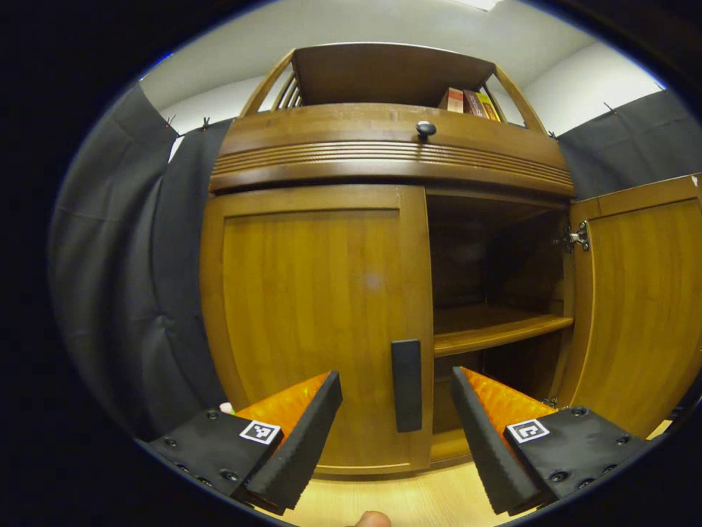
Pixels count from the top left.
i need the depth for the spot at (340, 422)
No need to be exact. Around 0.24 m.
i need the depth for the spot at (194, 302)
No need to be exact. Around 0.76 m.
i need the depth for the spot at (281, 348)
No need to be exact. Around 0.25 m.
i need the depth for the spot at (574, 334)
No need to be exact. Around 0.24 m.
